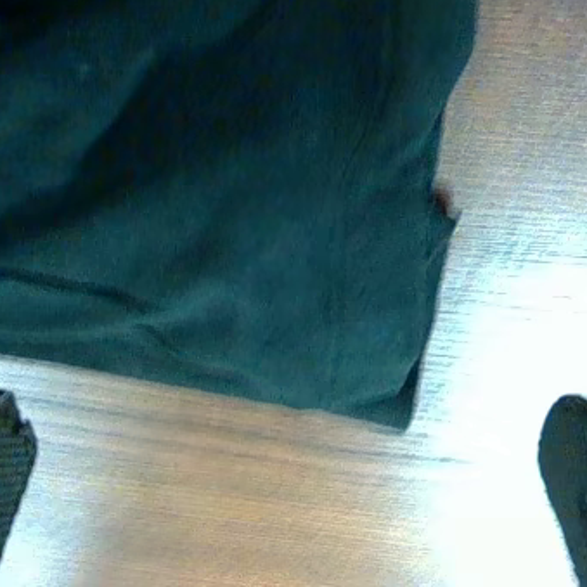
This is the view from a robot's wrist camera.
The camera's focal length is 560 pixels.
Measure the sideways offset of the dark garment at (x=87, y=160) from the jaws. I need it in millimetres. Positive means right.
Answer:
-53
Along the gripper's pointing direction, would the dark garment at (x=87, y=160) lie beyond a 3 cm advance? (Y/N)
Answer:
Y.
